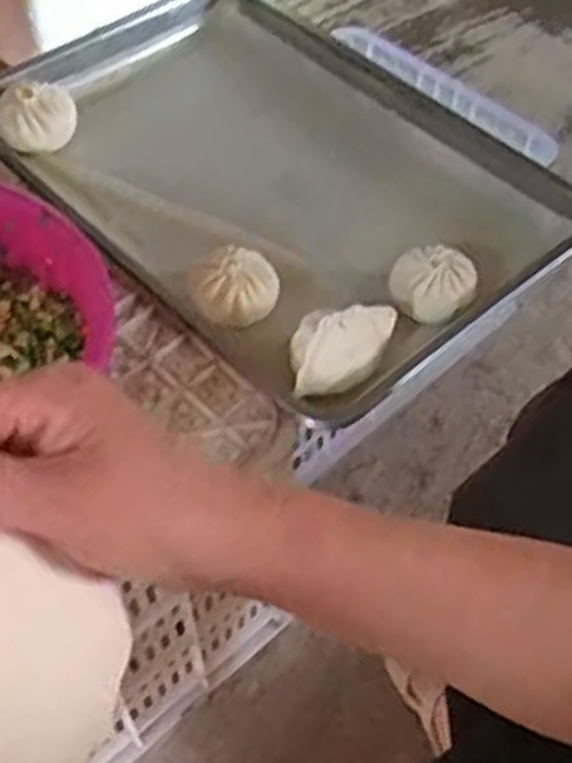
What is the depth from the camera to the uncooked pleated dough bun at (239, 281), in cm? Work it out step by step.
Edge pixels: (187, 286), (280, 286)
Physical span across the view ≈ 8.8 cm
Span in the image = 280 − 187 = 93 px
Focal length ≈ 950 px
Distance = focal length × physical span / span in the image = 950 × 8.8 / 93 = 89.9 cm
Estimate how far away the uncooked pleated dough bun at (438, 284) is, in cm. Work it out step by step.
Edge pixels: (387, 283), (478, 283)
Physical span across the view ≈ 8.8 cm
Span in the image = 478 − 387 = 91 px
Distance = focal length × physical span / span in the image = 950 × 8.8 / 91 = 91.9 cm
